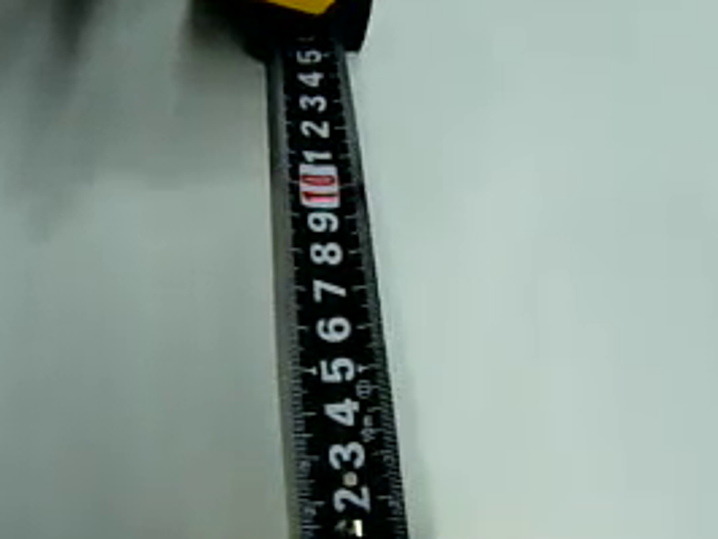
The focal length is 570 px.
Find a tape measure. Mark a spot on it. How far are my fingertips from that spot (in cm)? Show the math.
Where the fingertips would meet: at (380, 533), depth ~ 12.5 cm
Tape measure: at (352, 537), depth ~ 10.6 cm
Forward = object depth - fingertip depth = 10.6 - 12.5 = -1.9 cm
Right of the fingertips ~ -0.6 cm
Down from the fingertips ~ -0.8 cm
Distance = sqrt(forward**2 + right**2 + down**2) = sqrt((-1.9)**2 + (-0.6)**2 + (-0.8)**2) = 2.1 cm
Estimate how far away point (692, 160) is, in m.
0.162
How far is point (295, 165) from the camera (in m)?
0.141
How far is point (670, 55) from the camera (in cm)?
17.7
